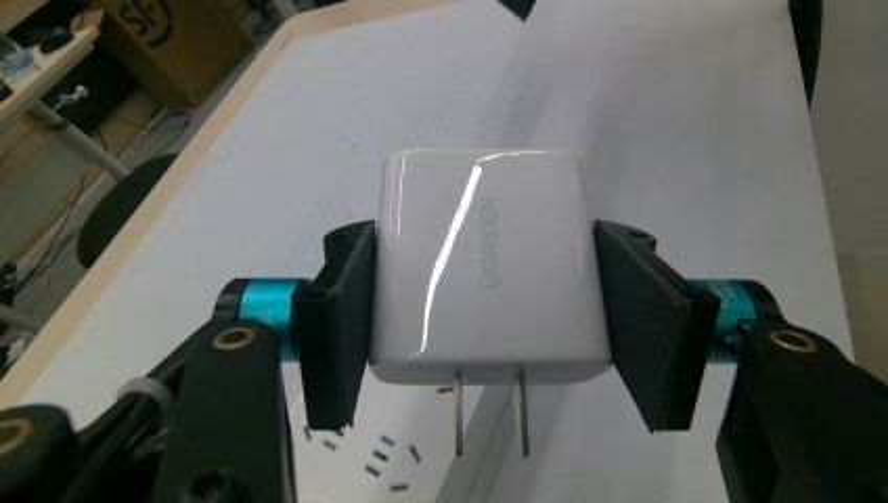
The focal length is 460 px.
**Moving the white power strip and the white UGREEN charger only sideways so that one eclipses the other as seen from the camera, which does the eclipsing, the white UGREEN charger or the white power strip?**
the white UGREEN charger

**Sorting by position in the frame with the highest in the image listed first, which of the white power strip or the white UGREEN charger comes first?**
the white UGREEN charger

